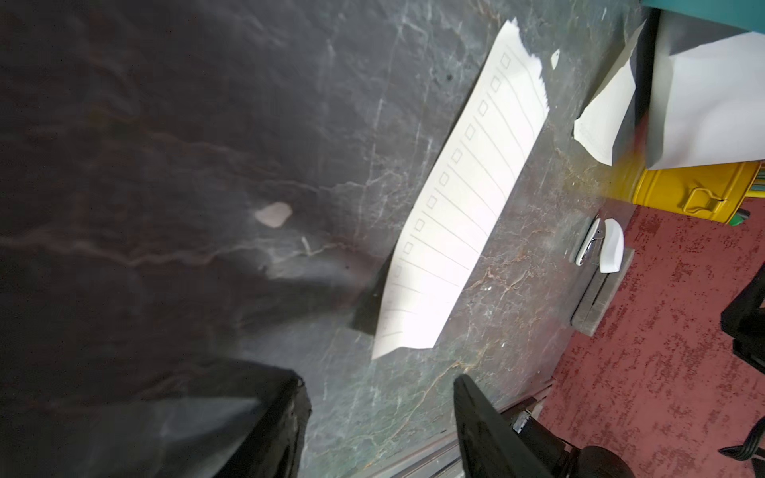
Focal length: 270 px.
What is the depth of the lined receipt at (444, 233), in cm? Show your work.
Actual size ≈ 14.6 cm
Opposite edges: (386, 353), (532, 56)
Apparent size = sqrt((532 - 386)^2 + (353 - 56)^2) = 331 px
Depth = focal length * actual size / apparent size = 270 * 14.6 / 331 = 11.9 cm
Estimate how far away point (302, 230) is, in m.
0.077
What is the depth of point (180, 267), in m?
0.060
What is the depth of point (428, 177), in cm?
10.5
